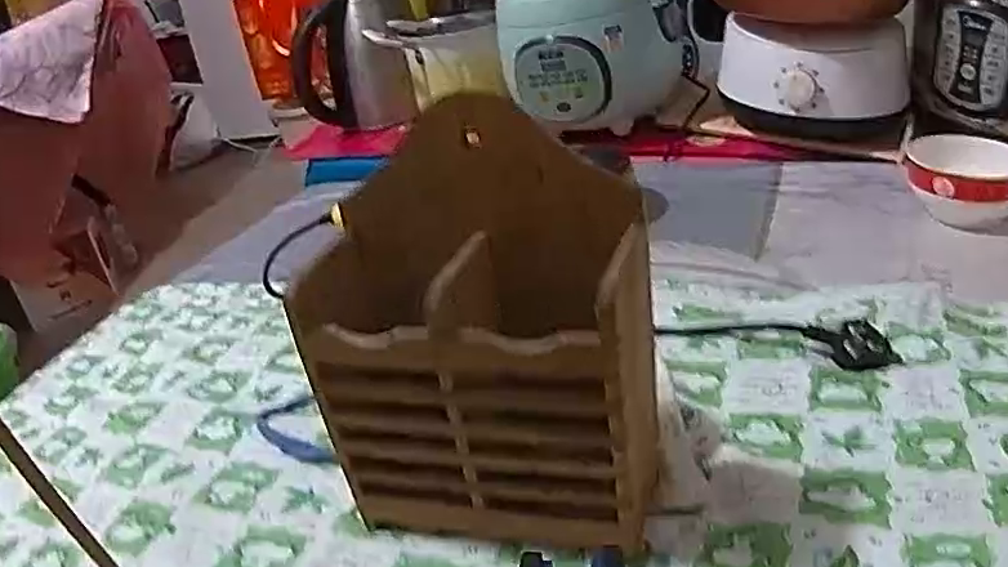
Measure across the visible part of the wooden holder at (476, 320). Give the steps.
Physical size ≈ 20.0 cm
Opposite edges: (458, 97), (481, 537)
Apparent size = √((481 − 458)² + (537 − 97)²) = 441 px
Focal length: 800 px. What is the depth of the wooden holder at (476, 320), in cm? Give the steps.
Distance = focal length × physical size / apparent size = 800 × 20.0 / 441 = 36.3 cm
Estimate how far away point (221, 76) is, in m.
2.49
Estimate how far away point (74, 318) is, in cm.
178.6
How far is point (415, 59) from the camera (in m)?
0.99
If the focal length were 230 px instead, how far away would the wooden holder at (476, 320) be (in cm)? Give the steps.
Distance = focal length × physical size / apparent size = 230 × 20.0 / 441 = 10.4 cm
